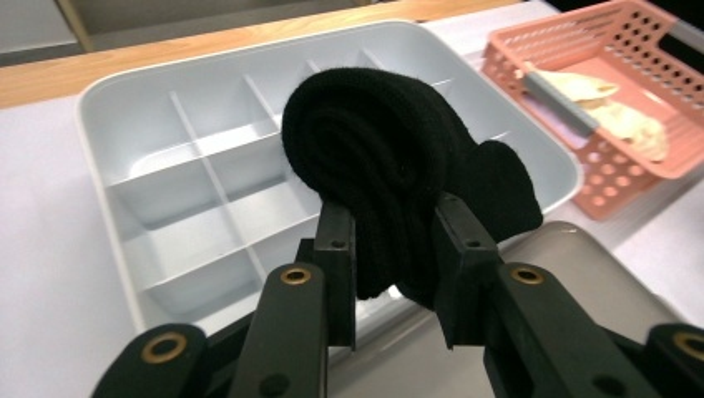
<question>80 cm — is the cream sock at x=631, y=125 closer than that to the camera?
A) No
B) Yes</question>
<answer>B) Yes</answer>
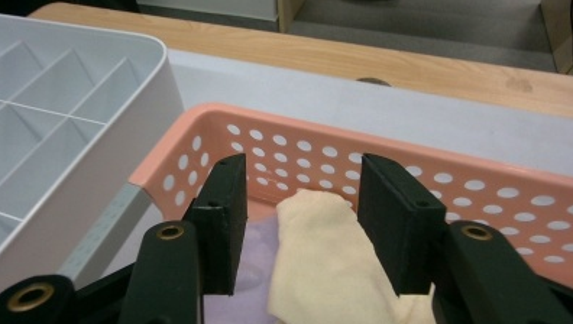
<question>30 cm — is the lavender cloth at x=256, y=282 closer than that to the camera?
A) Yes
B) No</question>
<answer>A) Yes</answer>
